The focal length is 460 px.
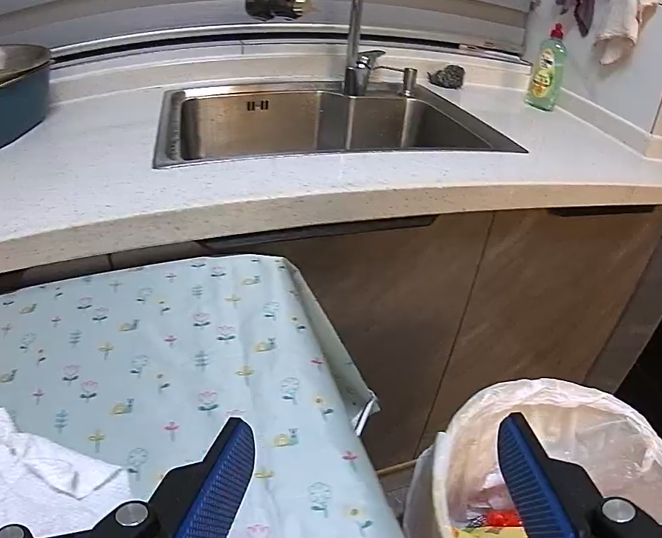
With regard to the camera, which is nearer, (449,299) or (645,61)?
(449,299)

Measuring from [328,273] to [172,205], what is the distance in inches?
8.63

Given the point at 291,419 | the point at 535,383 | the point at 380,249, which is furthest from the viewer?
the point at 380,249

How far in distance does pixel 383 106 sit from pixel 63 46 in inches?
28.65

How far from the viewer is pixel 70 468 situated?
271mm

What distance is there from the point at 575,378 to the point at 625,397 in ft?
0.49

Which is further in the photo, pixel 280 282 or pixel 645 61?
pixel 645 61

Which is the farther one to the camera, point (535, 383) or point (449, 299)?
point (449, 299)

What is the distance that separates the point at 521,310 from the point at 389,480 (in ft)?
1.75

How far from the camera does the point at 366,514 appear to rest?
0.888 feet

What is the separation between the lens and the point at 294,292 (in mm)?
464

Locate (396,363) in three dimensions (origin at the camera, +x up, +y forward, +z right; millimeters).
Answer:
(-157, 746, 108)

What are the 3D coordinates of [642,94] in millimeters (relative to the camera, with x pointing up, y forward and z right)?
(402, 786, 672)

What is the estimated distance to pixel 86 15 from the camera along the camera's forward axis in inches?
30.42

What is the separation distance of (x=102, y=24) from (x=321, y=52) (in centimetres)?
49.9

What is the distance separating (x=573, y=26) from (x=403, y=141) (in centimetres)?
56.6

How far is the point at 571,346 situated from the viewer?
0.93m

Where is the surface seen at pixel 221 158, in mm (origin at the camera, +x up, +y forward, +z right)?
(141, 562, -141)

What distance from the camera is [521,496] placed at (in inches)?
3.54

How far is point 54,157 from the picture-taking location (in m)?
0.57

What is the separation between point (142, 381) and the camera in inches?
13.92

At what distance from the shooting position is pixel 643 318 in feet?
2.88

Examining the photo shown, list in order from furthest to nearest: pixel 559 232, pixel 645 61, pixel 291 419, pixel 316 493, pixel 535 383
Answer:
pixel 645 61, pixel 559 232, pixel 535 383, pixel 291 419, pixel 316 493
